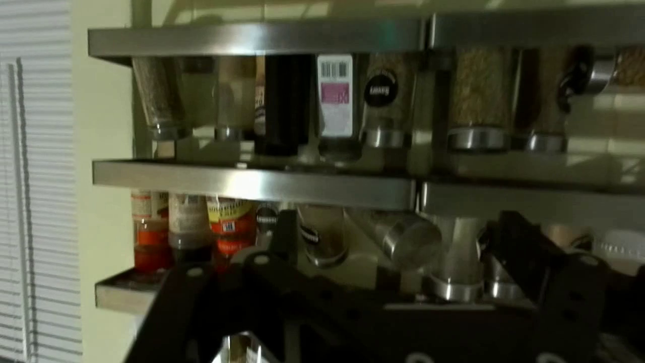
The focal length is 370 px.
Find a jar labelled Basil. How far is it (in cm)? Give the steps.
Pixel: (388, 89)
Edges: (383, 147), (393, 53)
Size in pixels = sqrt((393 - 383)**2 + (147 - 53)**2) = 95 px
True size ~ 7.3 cm
Depth = focal length * true size / size in pixels = 370 * 7.3 / 95 = 28.4 cm
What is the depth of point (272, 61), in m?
0.309
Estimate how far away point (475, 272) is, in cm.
30.0
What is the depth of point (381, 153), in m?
0.365
